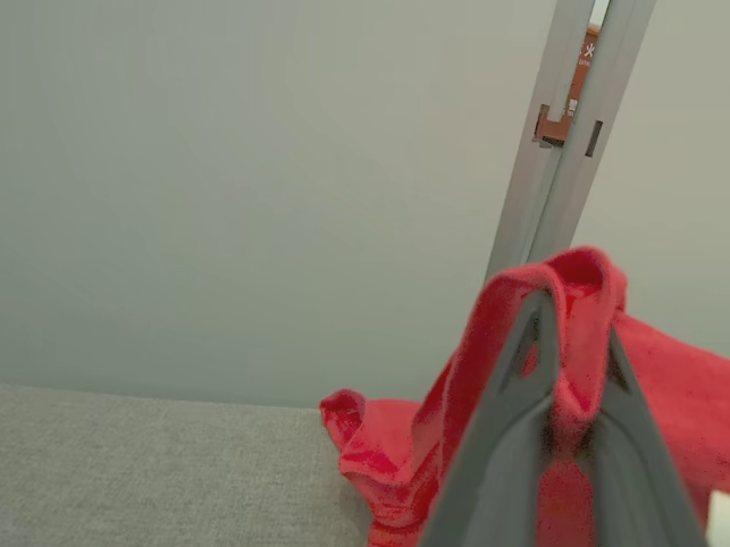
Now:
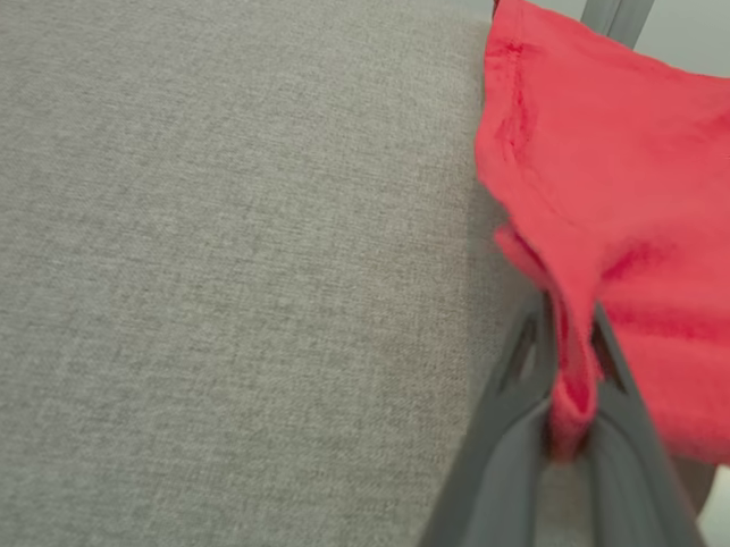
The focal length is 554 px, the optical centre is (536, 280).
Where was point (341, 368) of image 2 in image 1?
out of view
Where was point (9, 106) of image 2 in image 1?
out of view
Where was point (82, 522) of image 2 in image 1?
out of view
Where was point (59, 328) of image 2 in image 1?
out of view
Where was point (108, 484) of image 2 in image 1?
out of view
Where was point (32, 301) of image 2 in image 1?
out of view
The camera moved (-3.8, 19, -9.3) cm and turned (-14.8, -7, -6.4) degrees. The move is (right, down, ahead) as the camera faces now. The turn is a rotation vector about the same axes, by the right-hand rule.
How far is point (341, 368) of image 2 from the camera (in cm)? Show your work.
In image 1: out of view, so can't triangulate
Depth: about 15.0 cm
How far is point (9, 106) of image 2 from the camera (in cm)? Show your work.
In image 1: out of view, so can't triangulate
Depth: about 17.7 cm
